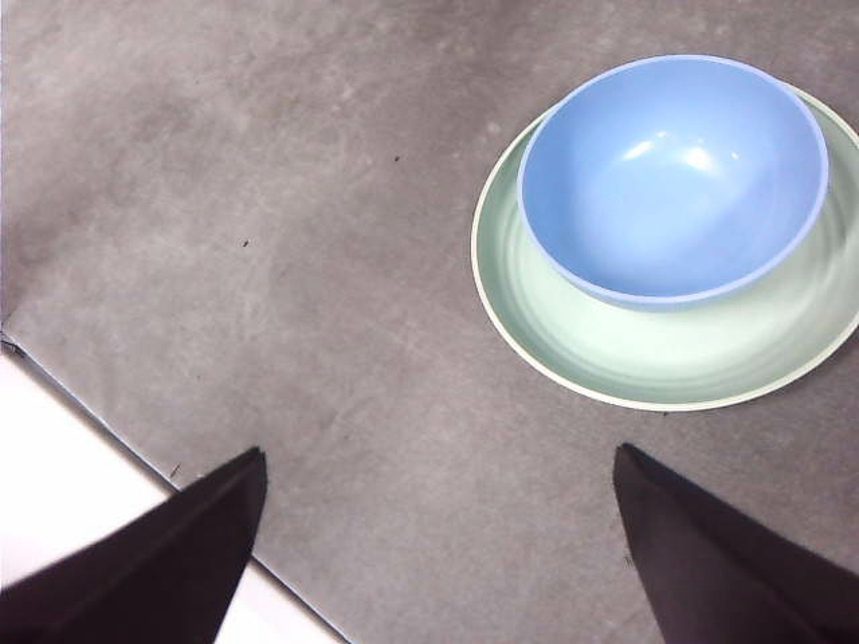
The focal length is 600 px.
- What is the projected distance from the fingertips to the bowl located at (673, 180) along the approach direction?
- The forward distance from the fingertips along the gripper's axis to the bowl is 24.4 cm.
- How far to the left or right of where the gripper is pointing is the bowl?
- In the left-right direction, the bowl is displaced from the claw by 13.1 cm to the right.
- How far must the end effector move forward until its tips are level with the plate located at (722, 352)?
- For the fingertips to be even with the plate located at (722, 352), the arm must advance 16.8 cm.
- Checking alignment with the plate located at (722, 352): does the arm go left or right?
- For alignment with the plate located at (722, 352), the direction of travel is right.
